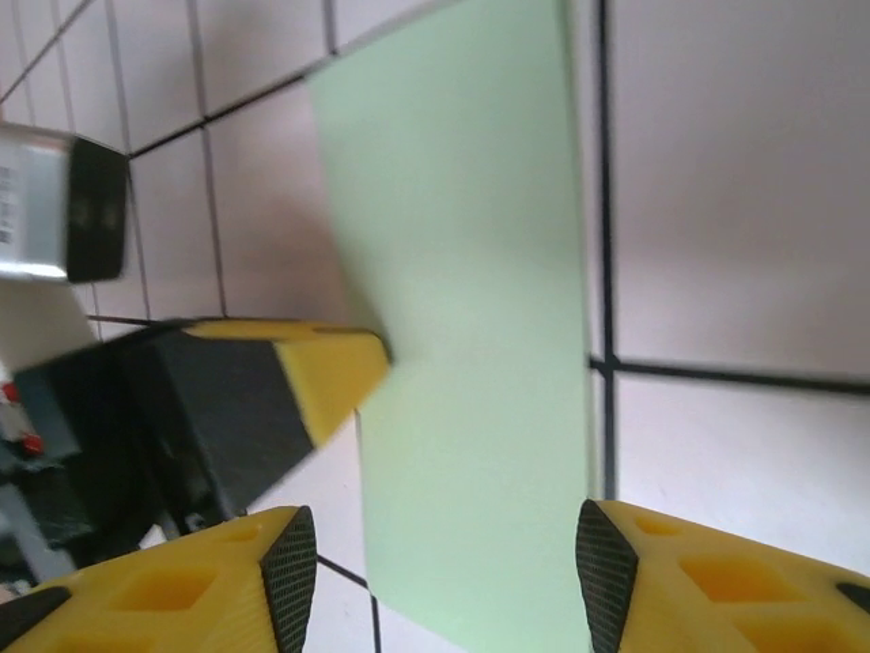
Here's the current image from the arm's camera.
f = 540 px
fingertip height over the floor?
6.3 cm.
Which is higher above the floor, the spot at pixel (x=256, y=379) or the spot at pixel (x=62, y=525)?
The spot at pixel (x=62, y=525).
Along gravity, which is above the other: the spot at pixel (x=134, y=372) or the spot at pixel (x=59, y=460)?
The spot at pixel (x=59, y=460).
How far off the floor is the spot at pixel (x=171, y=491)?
6.8 cm.
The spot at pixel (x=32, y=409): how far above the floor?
10.0 cm.
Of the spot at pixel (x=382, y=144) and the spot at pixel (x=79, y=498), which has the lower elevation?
The spot at pixel (x=382, y=144).
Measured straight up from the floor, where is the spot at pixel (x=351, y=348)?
1.8 cm.
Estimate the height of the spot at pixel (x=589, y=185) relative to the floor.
0.0 cm.
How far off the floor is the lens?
12.7 cm.
